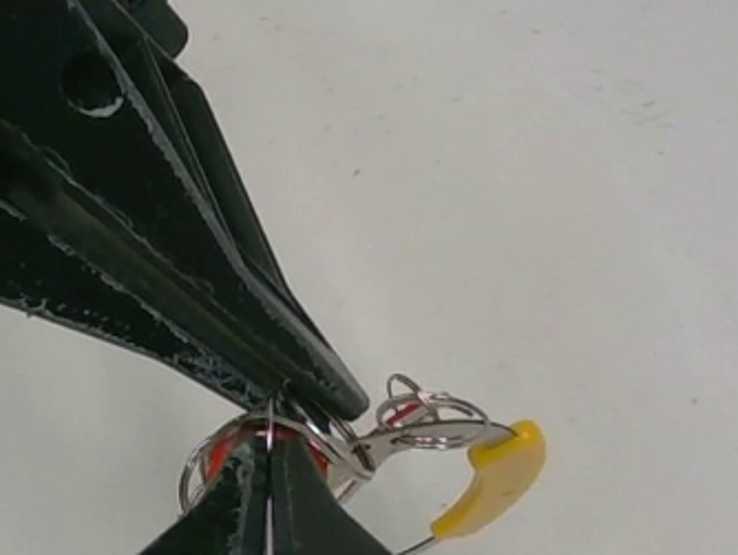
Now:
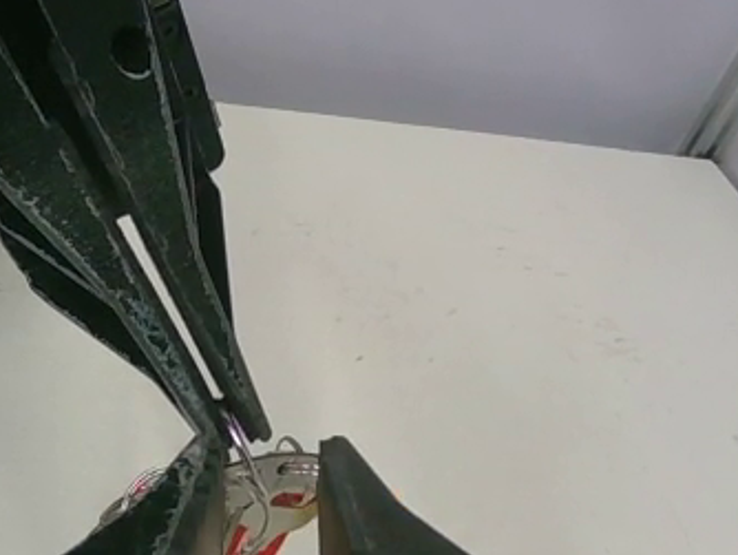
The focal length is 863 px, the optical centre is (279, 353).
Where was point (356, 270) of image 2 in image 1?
[339, 65]
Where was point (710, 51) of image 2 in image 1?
out of view
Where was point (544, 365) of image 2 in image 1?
[566, 148]
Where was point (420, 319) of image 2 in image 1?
[420, 114]
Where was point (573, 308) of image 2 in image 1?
[592, 73]
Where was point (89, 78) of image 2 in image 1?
moved
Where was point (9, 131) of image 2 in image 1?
moved
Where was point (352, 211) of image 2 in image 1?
out of view
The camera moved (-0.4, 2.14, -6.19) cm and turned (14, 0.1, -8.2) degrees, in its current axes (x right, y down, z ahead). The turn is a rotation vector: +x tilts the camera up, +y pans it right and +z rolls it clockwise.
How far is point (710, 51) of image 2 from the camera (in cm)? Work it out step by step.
Match in image 1: out of view, so can't triangulate
Depth ≈ 82.4 cm
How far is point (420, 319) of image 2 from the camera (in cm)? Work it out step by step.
Match in image 1: (420, 114)
Lens distortion: small
With the camera's turn undone = (420, 114) rotated by (-14, -0.1, 8.2) degrees = (431, 351)
Shift in y = 351 − 319 = 32 px
Pixels from centre = 351 − 353 = -2 px
Depth = (focal length × move down − pixels from centre × move ahead) / shift = (863 × 2.14 − (-2) × (-6.19)) / 32 = (1846.82 − 12.38) / 32 = 1834.44 / 32 = 57.3 cm
